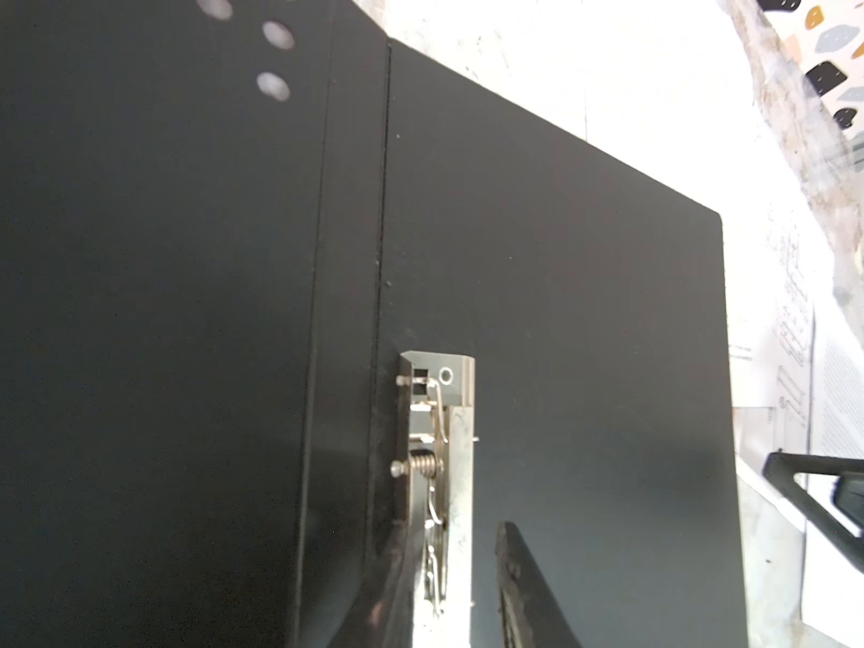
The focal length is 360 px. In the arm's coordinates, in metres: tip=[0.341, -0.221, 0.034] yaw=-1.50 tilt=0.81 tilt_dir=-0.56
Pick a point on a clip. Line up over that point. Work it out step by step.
Clip: pixel (445, 449)
Spot straight below the gripper: (423, 531)
Error right in the picture ≈ 0.007 m
Error up in the picture ≈ 0.022 m
Picture right, in the arm's axes = (cos(yaw), sin(yaw)) = (cos(-1.50), sin(-1.50)) = (0.071, -0.997)
Picture up, in the arm's axes = (-sin(yaw), cos(yaw)) = (0.997, 0.071)
Move = error right · picture right + error up · picture up = 0.007 · (0.071, -0.997) + 0.022 · (0.997, 0.071) = (0.022, -0.005) m
Target = tip + move = (0.341, -0.221) + (0.022, -0.005) = (0.363, -0.226) m
Distance to move = √(0.022² + (-0.005)²) = 0.023 m
Lined up to begin with (within 0.02 m)? 0.023 ≥ 0.02, so no
